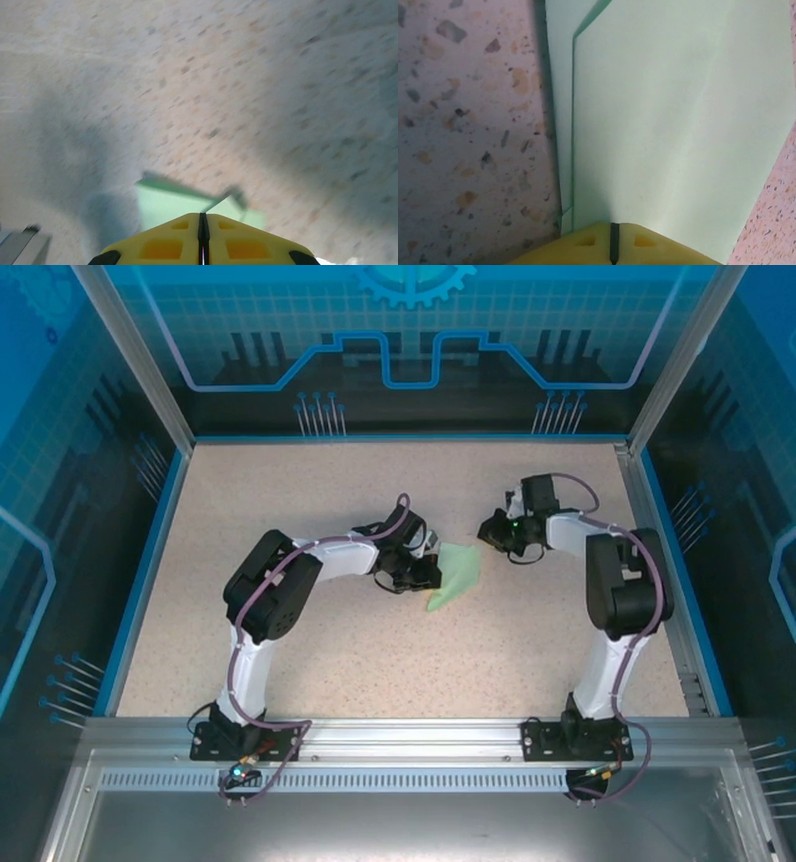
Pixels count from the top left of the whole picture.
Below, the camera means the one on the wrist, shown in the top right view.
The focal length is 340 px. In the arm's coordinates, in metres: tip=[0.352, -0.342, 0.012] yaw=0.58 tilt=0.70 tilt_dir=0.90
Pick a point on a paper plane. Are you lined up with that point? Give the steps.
Paper plane: pixel (681, 81)
Where the gripper would land if lowered straight down: (608, 236)
Gap right in the picture ≈ 0.025 m
Gap up in the picture ≈ 0.041 m
Picture right, in the arm's axes = (cos(yaw), sin(yaw)) = (cos(0.58), sin(0.58)) = (0.836, 0.548)
Picture up, in the arm's axes = (-sin(yaw), cos(yaw)) = (-0.548, 0.836)
Move = gap right · picture right + gap up · picture up = 0.025 · (0.836, 0.548) + 0.041 · (-0.548, 0.836) = (-0.002, 0.048) m
Target = tip + move = (0.352, -0.342) + (-0.002, 0.048) = (0.350, -0.294) m
Distance to move = √((-0.002)² + 0.048²) = 0.048 m
Lined up (within 0.02 m)? 0.048 ≥ 0.02, so no
